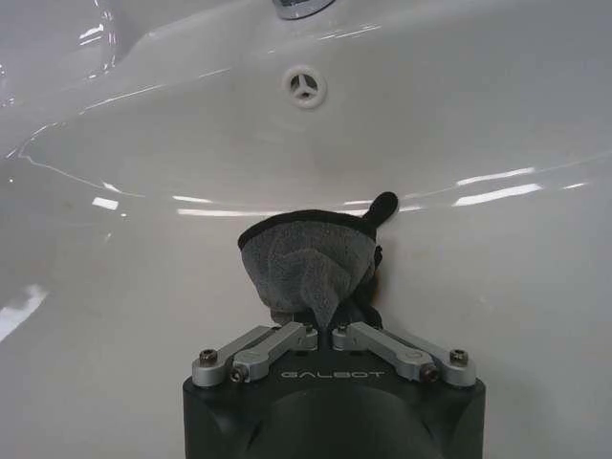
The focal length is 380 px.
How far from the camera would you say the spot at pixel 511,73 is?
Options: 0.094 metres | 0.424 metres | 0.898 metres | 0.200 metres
0.200 metres
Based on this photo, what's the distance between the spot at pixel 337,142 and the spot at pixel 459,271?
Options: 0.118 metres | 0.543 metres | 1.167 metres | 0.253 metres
0.118 metres
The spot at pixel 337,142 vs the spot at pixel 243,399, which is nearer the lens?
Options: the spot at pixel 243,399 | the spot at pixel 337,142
the spot at pixel 243,399
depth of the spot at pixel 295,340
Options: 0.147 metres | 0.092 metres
0.147 metres
